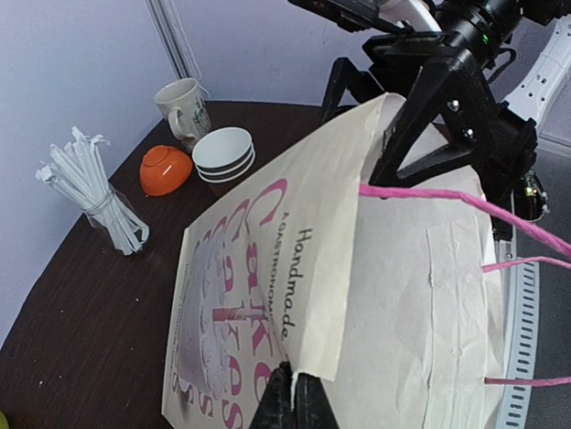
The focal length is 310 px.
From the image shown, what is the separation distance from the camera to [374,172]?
0.156m

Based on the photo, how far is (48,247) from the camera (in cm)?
52.3

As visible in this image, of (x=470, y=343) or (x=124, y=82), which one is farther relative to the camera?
(x=124, y=82)

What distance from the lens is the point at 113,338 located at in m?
0.394

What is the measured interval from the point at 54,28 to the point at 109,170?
0.355 metres

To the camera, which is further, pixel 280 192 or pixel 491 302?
pixel 491 302

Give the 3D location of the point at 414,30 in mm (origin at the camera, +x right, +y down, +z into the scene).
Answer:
(83, -120, 164)

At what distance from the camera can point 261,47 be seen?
25.39 inches

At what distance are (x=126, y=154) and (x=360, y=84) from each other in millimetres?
651

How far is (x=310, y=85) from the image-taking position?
0.679m

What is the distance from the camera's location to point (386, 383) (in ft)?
0.611

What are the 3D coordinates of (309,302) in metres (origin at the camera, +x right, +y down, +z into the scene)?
(0.007, 0.026, 0.088)

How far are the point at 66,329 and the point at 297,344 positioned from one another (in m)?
0.529

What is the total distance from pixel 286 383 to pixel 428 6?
21.7cm

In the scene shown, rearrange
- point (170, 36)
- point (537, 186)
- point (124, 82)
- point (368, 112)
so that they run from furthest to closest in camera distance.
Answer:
point (170, 36) → point (124, 82) → point (537, 186) → point (368, 112)

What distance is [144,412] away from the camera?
319mm

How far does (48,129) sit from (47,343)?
412mm

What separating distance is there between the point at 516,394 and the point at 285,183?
1.214 ft

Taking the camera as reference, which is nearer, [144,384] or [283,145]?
[144,384]

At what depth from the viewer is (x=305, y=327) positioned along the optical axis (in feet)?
0.280

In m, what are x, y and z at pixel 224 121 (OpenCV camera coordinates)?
(-0.141, -0.214, 0.680)

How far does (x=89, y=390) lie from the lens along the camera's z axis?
13.53 inches

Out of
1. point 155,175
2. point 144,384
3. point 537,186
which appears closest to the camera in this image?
point 144,384
